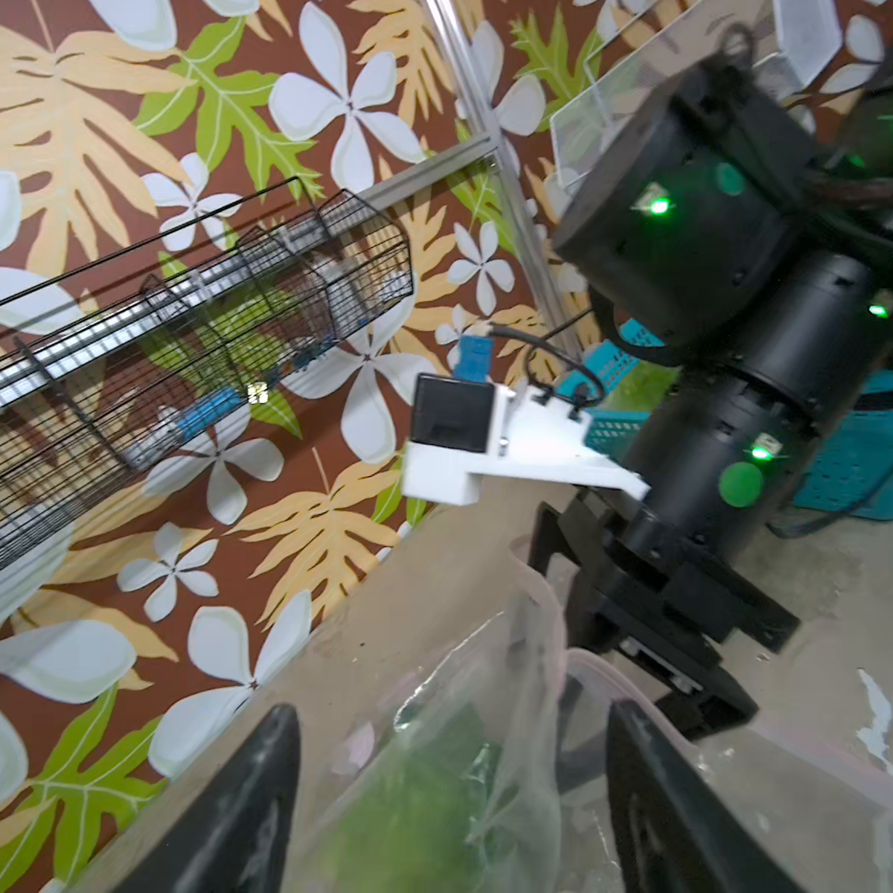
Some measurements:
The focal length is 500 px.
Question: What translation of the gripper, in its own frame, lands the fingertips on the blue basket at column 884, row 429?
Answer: right by 283 millimetres, down by 55 millimetres, forward by 236 millimetres

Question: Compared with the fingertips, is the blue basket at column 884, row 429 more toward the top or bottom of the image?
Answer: top

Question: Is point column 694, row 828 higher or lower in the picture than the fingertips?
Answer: lower

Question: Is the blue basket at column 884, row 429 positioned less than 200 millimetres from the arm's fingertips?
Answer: no

